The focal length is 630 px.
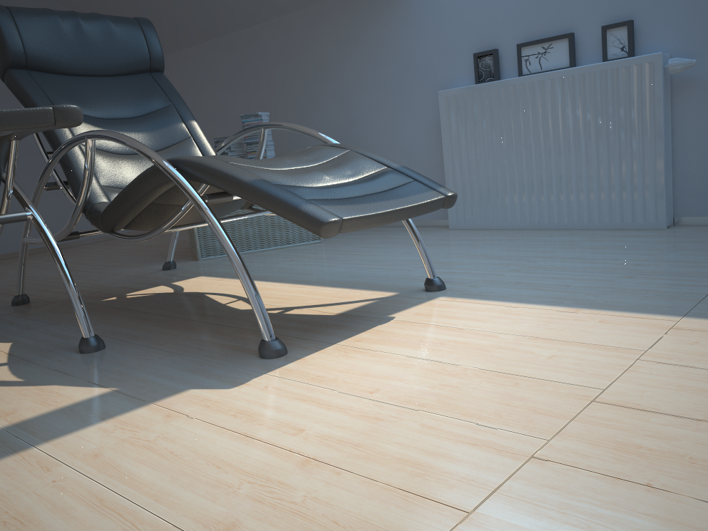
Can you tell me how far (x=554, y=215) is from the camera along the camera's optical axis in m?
3.28

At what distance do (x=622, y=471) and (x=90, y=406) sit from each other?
1.13 metres

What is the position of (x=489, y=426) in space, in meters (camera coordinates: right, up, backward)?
(0.24, -0.29, -1.13)

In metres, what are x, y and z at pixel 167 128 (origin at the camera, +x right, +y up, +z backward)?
(-0.82, 0.60, -2.78)

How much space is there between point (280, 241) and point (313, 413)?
8.18 feet

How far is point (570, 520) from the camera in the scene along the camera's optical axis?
0.83m

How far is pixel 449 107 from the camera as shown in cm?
357

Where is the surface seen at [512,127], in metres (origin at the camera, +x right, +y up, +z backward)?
(0.84, 0.73, -3.34)

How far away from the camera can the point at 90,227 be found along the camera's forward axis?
525cm

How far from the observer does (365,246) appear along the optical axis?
11.3 ft

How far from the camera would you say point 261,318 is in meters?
1.67

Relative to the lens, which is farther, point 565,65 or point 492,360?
point 565,65

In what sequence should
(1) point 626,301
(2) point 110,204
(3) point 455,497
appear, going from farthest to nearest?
(2) point 110,204 → (1) point 626,301 → (3) point 455,497

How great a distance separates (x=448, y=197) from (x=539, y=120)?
4.97 ft

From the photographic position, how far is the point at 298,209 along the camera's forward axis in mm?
1615

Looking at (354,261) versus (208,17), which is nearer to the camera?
(354,261)

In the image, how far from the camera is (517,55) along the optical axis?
3.31 metres

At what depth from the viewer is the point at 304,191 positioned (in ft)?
5.68

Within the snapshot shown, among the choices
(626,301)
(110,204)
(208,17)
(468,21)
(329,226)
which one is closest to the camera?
(329,226)

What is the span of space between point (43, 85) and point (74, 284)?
107 cm

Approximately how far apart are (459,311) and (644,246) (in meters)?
1.13

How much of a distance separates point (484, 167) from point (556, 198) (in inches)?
17.6

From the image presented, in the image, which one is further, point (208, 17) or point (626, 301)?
point (208, 17)
